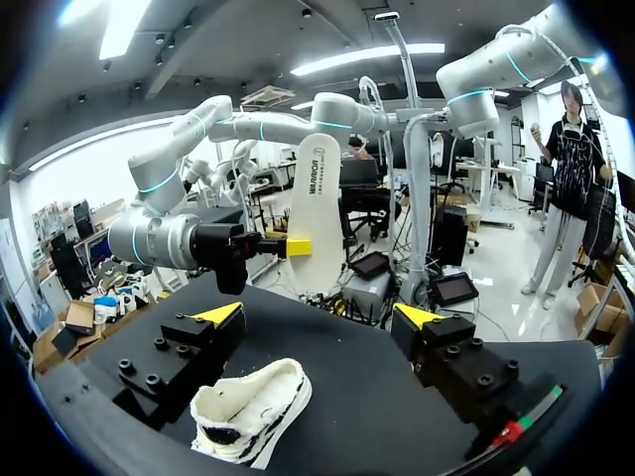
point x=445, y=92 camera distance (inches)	14.1
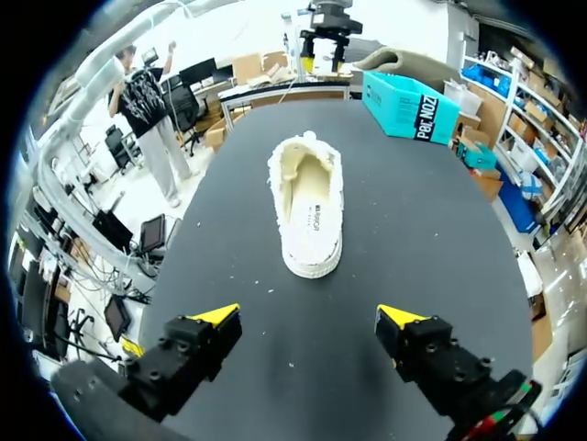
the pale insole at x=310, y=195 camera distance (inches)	11.2
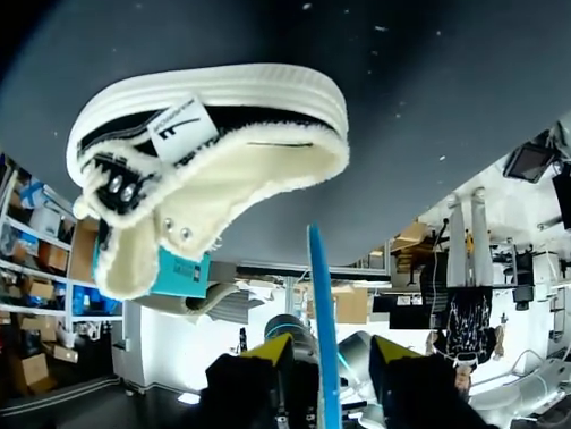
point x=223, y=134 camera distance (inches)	4.6
